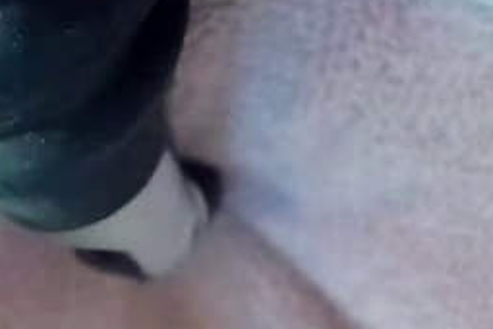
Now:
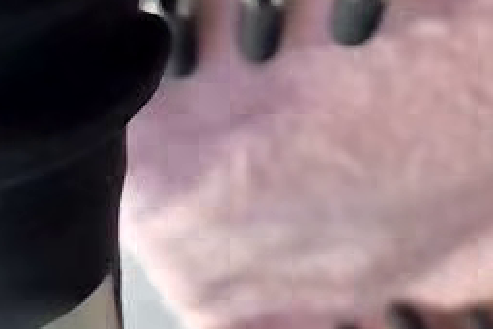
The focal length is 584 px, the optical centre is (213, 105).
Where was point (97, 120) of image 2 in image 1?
on the gripper
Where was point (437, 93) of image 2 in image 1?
out of view
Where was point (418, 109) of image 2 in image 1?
out of view
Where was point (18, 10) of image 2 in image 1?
on the gripper
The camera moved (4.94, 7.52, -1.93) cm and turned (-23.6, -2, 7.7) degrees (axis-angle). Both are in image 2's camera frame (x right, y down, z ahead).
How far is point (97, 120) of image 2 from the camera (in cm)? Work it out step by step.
Match in image 1: it moves with the camera, so can't triangulate
Estimated depth ≈ 6.4 cm
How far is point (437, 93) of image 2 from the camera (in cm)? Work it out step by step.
Match in image 1: out of view, so can't triangulate
Estimated depth ≈ 18.3 cm
